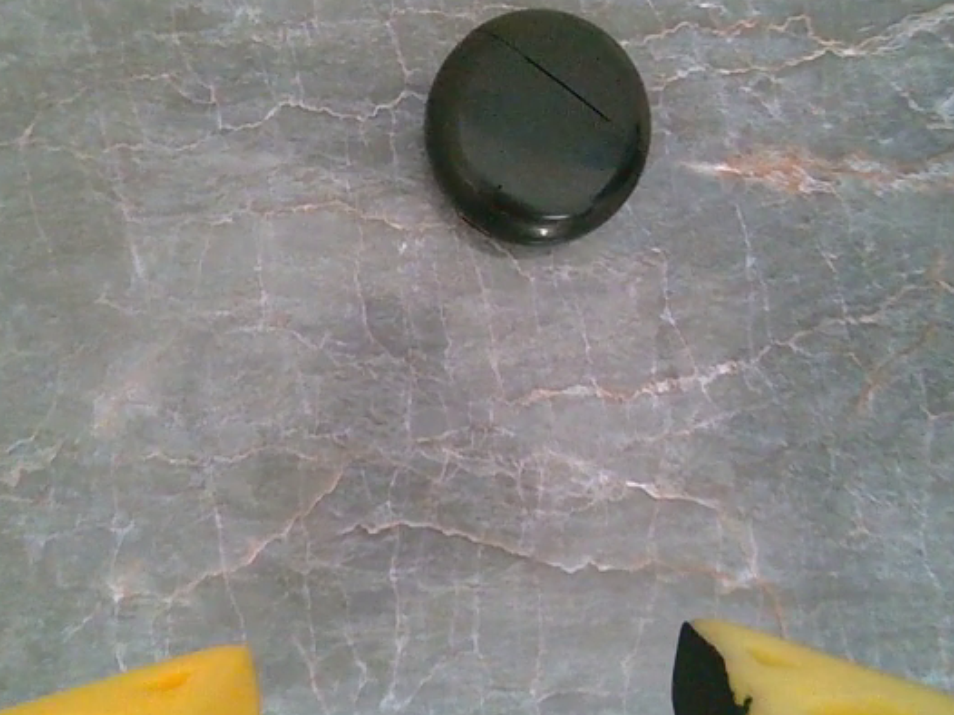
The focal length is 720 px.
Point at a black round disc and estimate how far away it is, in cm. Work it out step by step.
Location: (537, 106)
Edge pixels: (509, 13), (565, 238)
Apparent size = sqrt((565 - 509)**2 + (238 - 13)**2) = 232 px
Actual size ~ 4.8 cm
Depth = focal length * actual size / apparent size = 720 * 4.8 / 232 = 14.9 cm
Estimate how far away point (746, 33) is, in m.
0.171
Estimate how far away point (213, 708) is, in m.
0.074
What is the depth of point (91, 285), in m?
0.161
